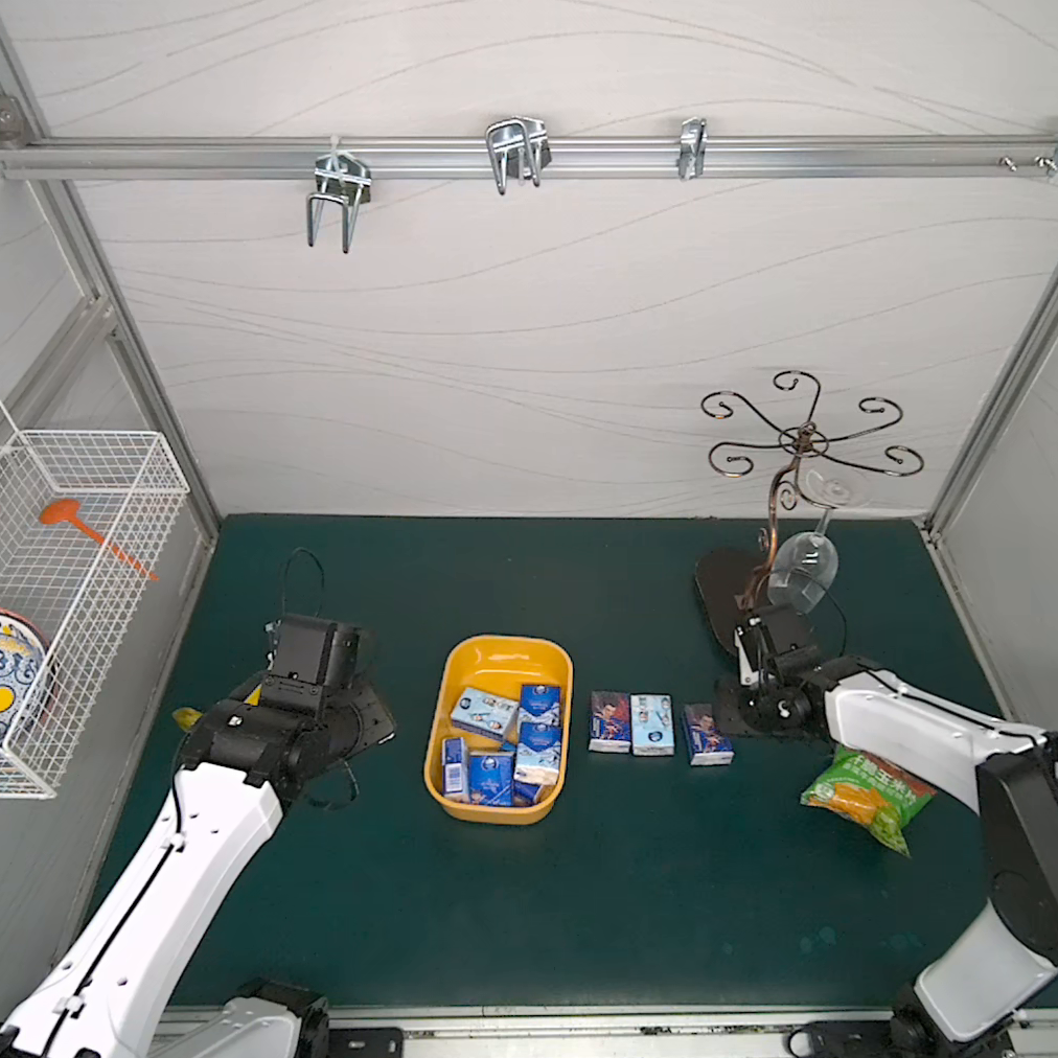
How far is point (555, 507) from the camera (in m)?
1.258
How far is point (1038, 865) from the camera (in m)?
0.470
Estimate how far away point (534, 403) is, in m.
1.113
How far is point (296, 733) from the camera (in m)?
0.537
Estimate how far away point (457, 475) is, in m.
1.197
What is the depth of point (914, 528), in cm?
125.3
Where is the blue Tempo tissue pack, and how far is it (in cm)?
(489, 776), 90.0 cm
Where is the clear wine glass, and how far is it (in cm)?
(803, 573), 90.7 cm
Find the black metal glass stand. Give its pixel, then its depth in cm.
(732, 588), 111.5 cm
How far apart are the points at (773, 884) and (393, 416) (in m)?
0.798
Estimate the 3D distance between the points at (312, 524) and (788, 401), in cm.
74.6
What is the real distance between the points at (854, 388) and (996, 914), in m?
0.772
